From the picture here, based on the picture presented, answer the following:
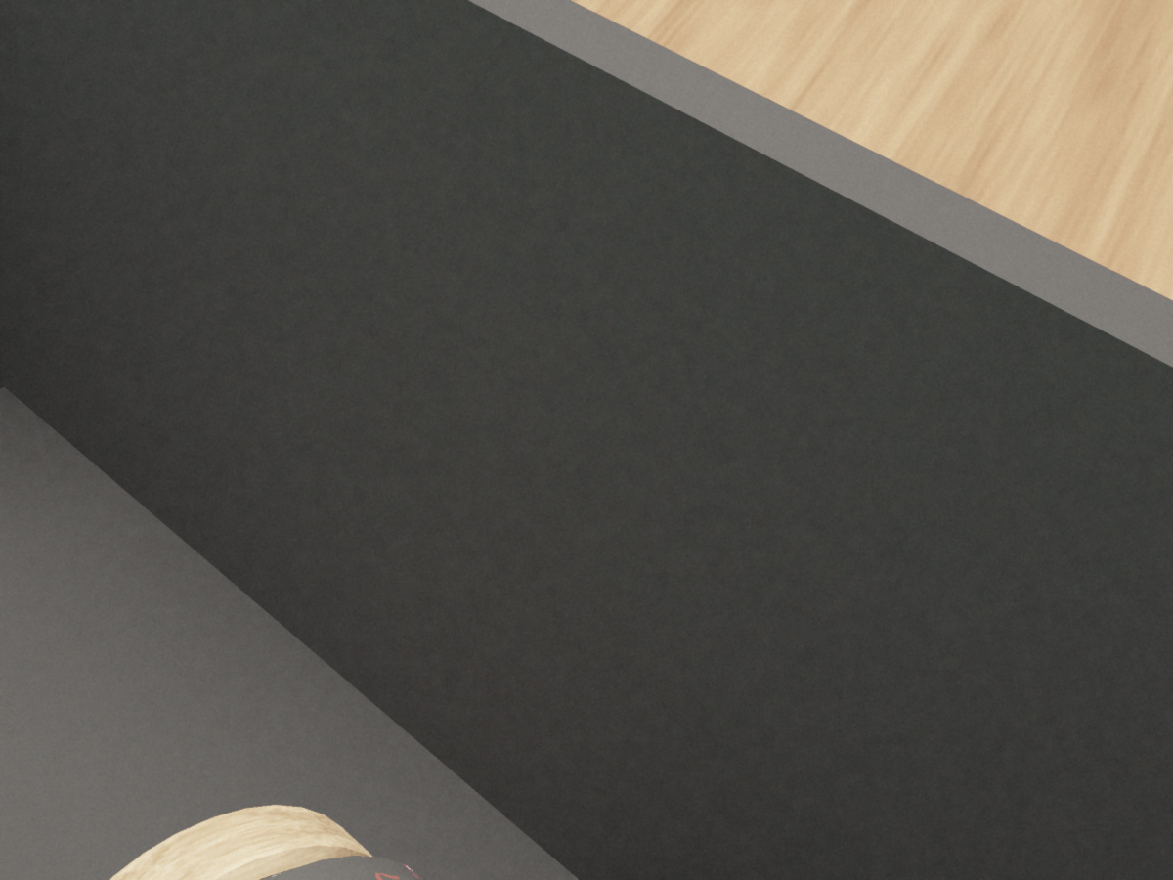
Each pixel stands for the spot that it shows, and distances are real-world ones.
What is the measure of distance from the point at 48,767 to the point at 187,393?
0.078 m

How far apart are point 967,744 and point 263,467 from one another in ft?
0.600

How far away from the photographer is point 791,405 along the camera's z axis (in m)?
0.304

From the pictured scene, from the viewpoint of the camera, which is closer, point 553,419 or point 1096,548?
point 1096,548

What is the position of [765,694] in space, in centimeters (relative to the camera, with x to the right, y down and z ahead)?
(2.7, 3.8, 33.8)

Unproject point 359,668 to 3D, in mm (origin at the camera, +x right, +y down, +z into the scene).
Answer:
(-45, 45, 448)

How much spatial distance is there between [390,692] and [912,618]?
0.163m

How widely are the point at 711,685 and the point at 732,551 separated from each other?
2.9 centimetres

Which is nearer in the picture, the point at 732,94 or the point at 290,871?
the point at 732,94

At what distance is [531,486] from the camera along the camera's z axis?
36.6cm

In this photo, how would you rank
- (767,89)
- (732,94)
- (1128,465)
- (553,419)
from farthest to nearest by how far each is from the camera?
(767,89)
(553,419)
(732,94)
(1128,465)

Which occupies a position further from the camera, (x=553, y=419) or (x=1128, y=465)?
(x=553, y=419)

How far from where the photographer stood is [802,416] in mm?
303

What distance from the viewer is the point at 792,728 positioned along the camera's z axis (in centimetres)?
33.7

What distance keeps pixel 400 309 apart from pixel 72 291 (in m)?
0.132

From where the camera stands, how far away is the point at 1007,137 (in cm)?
63.0

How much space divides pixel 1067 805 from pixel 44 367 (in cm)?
29.3

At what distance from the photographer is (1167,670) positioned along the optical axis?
0.269 meters

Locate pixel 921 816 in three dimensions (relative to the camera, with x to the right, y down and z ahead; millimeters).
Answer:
(47, 53, 320)

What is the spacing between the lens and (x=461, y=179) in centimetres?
34.4

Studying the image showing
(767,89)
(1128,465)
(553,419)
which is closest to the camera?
(1128,465)

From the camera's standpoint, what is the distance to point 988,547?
0.285m

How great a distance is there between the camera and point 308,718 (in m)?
0.447
